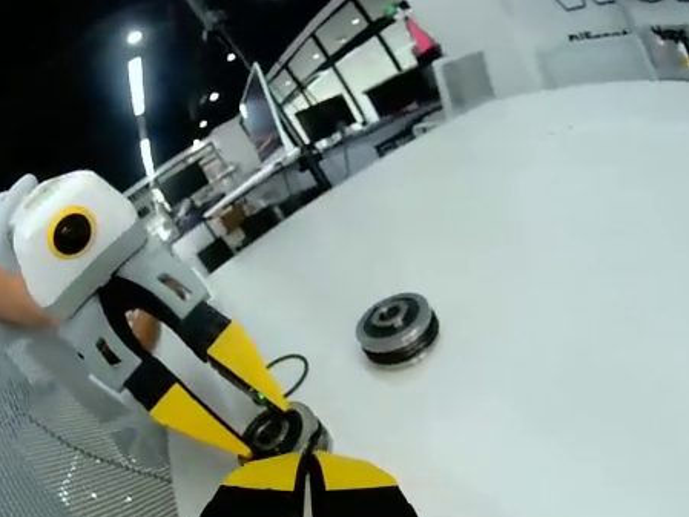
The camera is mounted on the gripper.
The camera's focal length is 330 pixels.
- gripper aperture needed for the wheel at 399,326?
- 42 mm
